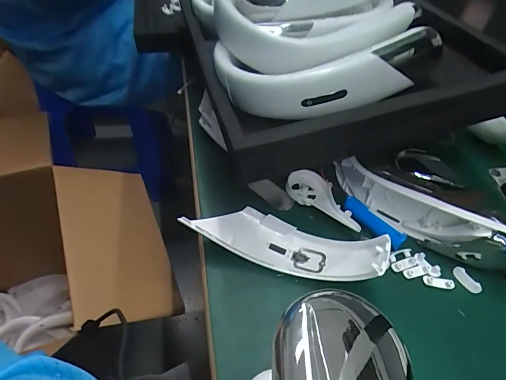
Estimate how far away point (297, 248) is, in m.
0.32
